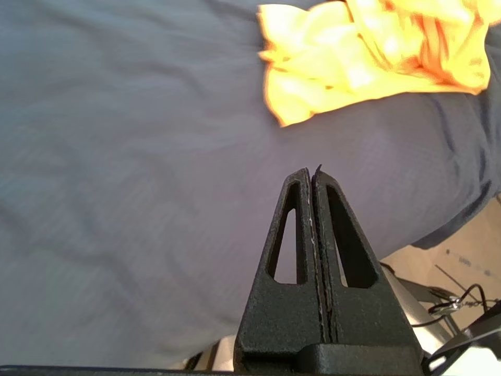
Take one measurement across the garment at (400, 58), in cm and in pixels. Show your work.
Actual size ≈ 25.5 cm
Edges: (266, 66), (485, 53)
Size in pixels = sqrt((485 - 266)^2 + (66 - 53)^2) = 219 px
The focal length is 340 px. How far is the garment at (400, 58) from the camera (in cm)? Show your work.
Depth = focal length * actual size / size in pixels = 340 * 25.5 / 219 = 39.6 cm
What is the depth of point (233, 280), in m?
0.317
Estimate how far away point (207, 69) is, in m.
0.355
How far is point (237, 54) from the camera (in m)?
0.371
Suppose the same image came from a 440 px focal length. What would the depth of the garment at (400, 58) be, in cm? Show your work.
Depth = focal length * actual size / size in pixels = 440 * 25.5 / 219 = 51.2 cm
